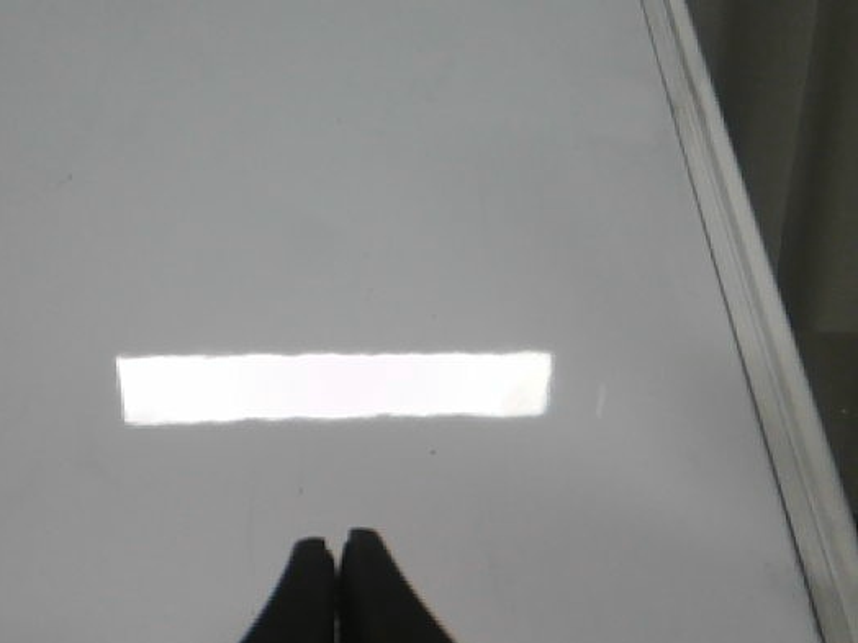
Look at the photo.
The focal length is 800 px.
[request] If the end effector travels 53cm straight along where it's pointed, does it stop short of the board at pixel x=303, y=197?
[reply] No.
[request] Is the closest approach of the TCP's axis to the board at pixel x=303, y=197 within 4cm?
[reply] Yes.
